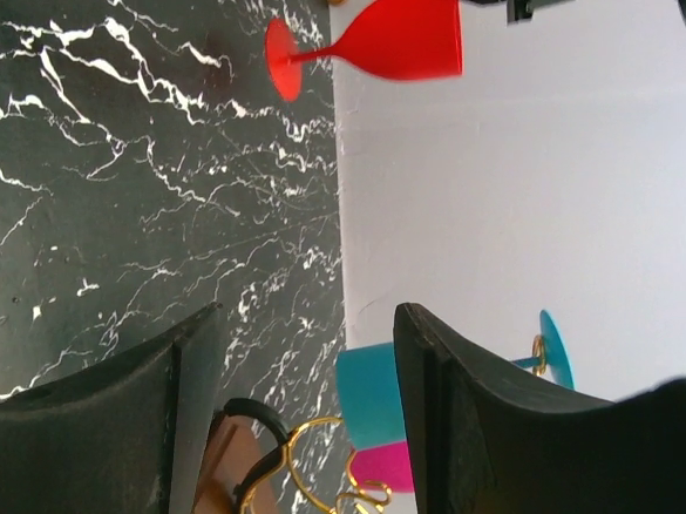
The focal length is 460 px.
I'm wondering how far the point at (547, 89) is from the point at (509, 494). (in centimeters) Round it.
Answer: 78 cm
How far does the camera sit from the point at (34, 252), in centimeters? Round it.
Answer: 23 cm
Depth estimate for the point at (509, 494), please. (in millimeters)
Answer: 67 mm
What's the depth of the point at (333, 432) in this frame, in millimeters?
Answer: 754 mm
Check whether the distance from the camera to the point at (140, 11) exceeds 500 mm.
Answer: nope
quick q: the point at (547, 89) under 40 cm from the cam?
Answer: nope
